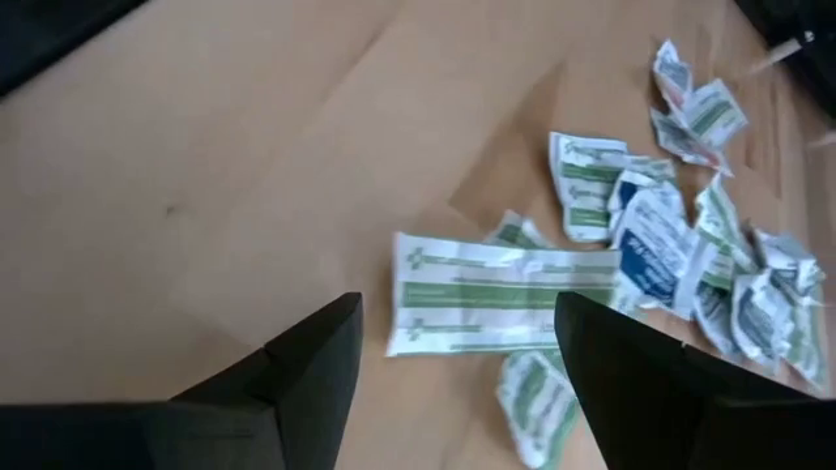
Question: What's the approach distance from the fingertips to the long white-and-green packet at (x=503, y=294)?
Answer: 32 mm.

Question: In this picture, the long white-and-green packet at (x=503, y=294) is left of the gripper or right?
Answer: Right.

